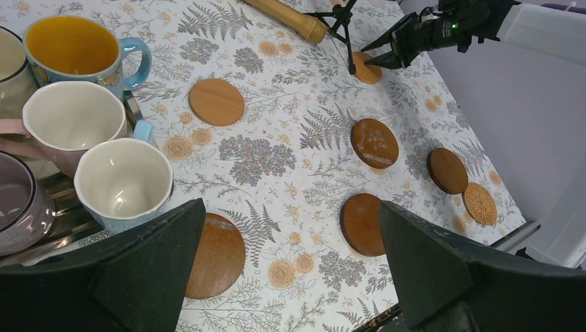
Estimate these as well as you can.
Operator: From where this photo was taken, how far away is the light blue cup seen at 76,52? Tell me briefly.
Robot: About 14.0 inches.
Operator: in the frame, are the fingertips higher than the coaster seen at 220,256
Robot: Yes.
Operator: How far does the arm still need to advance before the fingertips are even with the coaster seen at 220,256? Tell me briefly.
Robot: Still 3.3 inches.
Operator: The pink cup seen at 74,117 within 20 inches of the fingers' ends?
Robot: Yes
